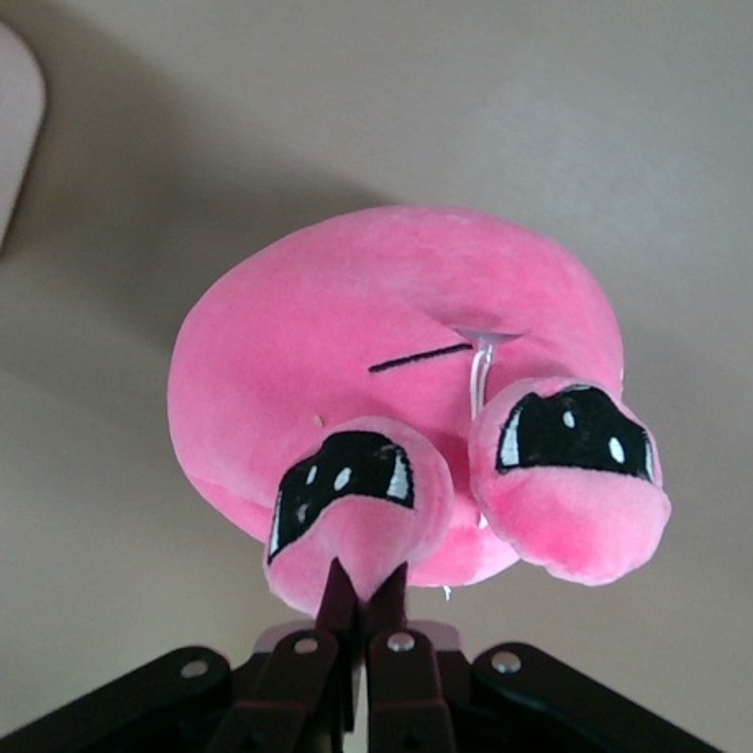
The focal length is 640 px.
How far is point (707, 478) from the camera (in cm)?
52.6
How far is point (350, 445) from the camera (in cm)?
16.8
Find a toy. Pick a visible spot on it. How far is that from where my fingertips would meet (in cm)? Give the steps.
Where the fingertips would meet: at (368, 592), depth ≈ 16.4 cm
Toy: at (397, 383), depth ≈ 19.5 cm
Ahead = object depth − fingertip depth = 19.5 − 16.4 = 3.1 cm
Right of the fingertips ≈ 0.7 cm
Down from the fingertips ≈ -5.3 cm
Straight-line distance = √(ahead² + right² + down²) = √(3.1² + 0.7² + (-5.3)²) = 6.2 cm
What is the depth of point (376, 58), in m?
0.439
